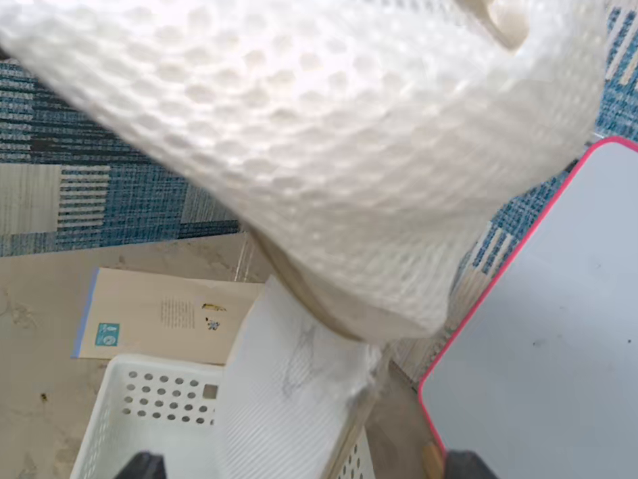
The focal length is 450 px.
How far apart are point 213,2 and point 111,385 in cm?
43.4

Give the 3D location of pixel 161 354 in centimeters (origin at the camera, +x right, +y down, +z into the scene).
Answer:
(-19.8, 13.2, 57.0)

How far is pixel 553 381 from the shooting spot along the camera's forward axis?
43.1 cm

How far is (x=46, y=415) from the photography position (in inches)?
18.16

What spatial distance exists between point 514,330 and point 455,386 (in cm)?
9.6

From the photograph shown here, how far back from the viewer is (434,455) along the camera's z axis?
0.507 meters

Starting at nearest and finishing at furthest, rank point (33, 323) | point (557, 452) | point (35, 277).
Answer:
point (557, 452), point (33, 323), point (35, 277)

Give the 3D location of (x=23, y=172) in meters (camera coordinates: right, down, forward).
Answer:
(-0.426, -0.091, 0.642)

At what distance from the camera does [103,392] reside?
40.5 cm

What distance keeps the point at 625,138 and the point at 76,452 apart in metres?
0.593

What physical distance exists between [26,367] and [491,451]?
1.635ft

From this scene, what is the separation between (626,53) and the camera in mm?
462

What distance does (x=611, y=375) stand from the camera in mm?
391

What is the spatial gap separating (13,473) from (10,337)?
6.62 inches

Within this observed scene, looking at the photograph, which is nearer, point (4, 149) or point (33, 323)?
point (33, 323)

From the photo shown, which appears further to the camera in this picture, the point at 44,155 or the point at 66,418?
the point at 44,155

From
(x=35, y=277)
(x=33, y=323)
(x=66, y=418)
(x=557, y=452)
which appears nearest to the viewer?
(x=557, y=452)

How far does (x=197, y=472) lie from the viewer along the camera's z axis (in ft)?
1.519

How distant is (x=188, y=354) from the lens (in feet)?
1.909

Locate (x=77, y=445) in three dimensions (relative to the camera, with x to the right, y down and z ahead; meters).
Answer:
(-0.238, 0.188, 0.448)

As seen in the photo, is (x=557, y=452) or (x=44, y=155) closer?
(x=557, y=452)

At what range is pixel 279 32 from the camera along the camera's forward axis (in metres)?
0.069

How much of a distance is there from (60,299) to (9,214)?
172 millimetres
